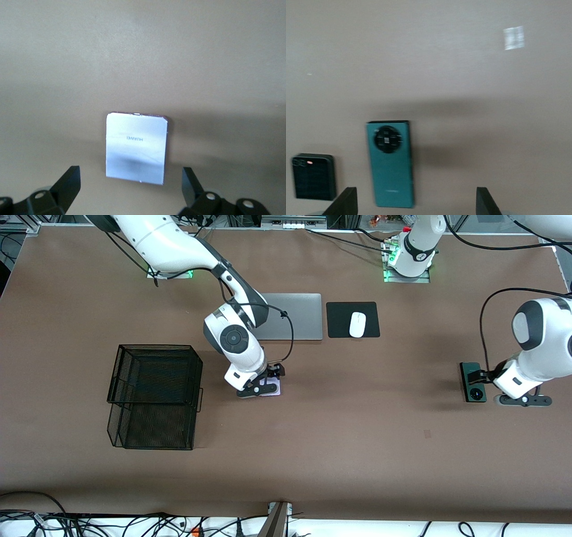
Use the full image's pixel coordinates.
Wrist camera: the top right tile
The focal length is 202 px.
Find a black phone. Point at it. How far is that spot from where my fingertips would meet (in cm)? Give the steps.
Where the fingertips would meet: pixel (417, 192), depth ≈ 16.4 cm
Black phone: pixel (313, 177), depth ≈ 35.3 cm
Ahead = object depth - fingertip depth = 35.3 - 16.4 = 18.9 cm
Right of the fingertips ≈ -19.5 cm
Down from the fingertips ≈ 4.6 cm
Total distance = √(ahead² + right² + down²) = √(18.9² + (-19.5)² + 4.6²) = 27.5 cm
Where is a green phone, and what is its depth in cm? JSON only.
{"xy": [390, 164], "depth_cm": 33.5}
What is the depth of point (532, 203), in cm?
33.7
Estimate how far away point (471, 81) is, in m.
0.30
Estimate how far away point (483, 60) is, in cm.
29.7
